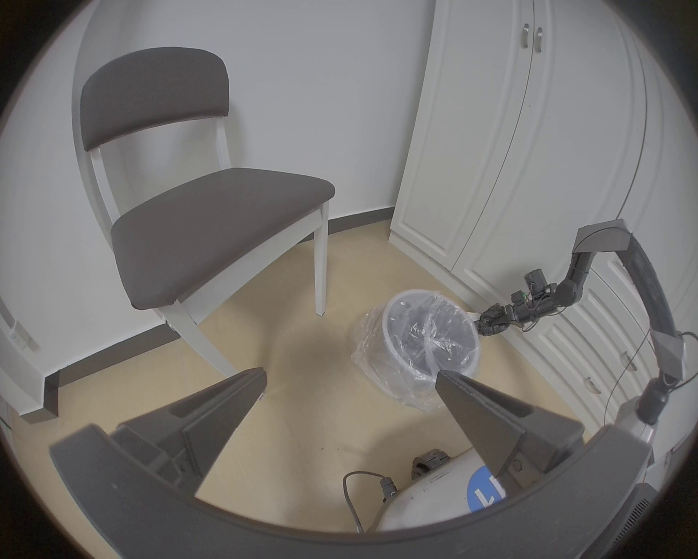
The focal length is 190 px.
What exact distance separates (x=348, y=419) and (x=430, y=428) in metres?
0.23

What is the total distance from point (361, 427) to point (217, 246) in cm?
51.1

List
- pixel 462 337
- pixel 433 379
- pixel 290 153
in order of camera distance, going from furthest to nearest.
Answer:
1. pixel 290 153
2. pixel 462 337
3. pixel 433 379

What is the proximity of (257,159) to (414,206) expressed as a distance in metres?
0.69

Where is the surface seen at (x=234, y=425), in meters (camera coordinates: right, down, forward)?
(-0.050, 0.064, 0.061)

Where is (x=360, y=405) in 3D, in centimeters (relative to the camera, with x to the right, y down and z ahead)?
(3.1, 34.3, 45.3)

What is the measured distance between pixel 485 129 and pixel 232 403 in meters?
0.84

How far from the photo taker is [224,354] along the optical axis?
495 mm

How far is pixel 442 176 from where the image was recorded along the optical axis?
64.2cm

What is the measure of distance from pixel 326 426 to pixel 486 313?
567mm

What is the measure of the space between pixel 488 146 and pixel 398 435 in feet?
3.03

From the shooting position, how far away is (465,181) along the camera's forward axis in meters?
0.58

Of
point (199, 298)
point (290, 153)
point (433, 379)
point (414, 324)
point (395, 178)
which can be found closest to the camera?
point (199, 298)

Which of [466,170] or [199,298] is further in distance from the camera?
[466,170]

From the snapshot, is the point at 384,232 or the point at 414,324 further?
the point at 384,232

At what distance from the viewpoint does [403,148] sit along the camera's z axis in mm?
928

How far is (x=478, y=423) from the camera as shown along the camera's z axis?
0.05m

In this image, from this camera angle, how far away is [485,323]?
0.51 meters

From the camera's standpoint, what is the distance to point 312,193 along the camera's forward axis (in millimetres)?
314

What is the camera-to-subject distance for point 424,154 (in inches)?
26.01

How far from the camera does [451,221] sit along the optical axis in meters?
0.69

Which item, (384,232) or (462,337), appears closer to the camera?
(462,337)

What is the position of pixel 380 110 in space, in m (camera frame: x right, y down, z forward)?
(0.149, -0.808, 0.698)
